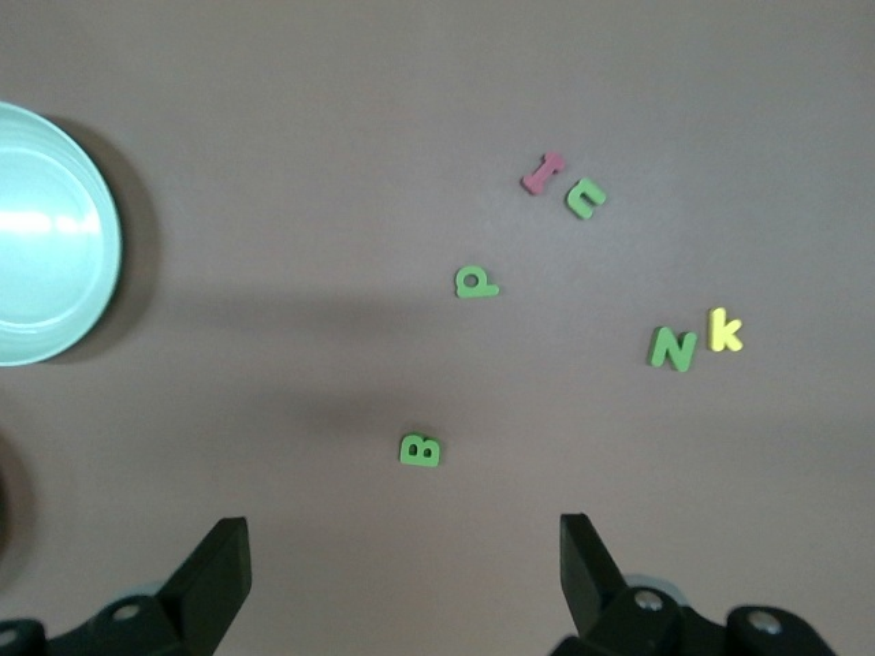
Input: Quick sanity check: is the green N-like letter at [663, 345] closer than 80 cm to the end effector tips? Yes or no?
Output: yes
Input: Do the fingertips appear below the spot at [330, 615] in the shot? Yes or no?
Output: No.
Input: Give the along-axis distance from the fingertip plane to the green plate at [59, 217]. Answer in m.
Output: The green plate at [59, 217] is 0.269 m ahead.
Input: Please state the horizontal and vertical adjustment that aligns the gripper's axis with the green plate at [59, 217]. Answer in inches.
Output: It's 11.3 in to the left and 4.7 in up in the gripper's frame.
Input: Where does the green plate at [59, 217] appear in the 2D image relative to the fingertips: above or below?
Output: In the 2D image, the green plate at [59, 217] is above the fingertips.
